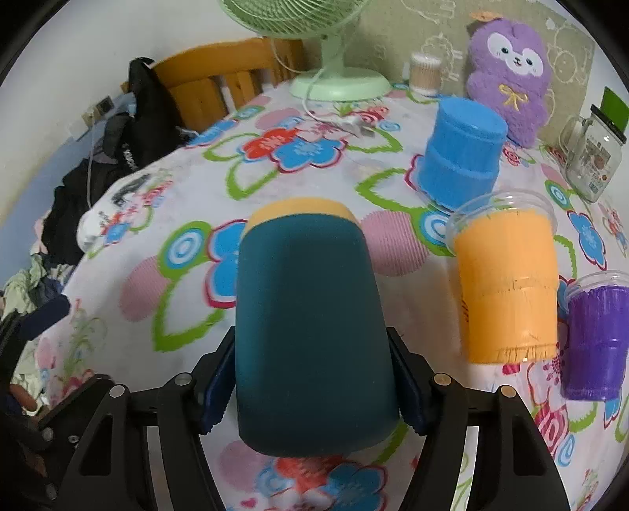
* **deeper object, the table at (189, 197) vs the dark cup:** table
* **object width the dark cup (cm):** 6
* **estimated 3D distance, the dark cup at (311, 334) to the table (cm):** 21
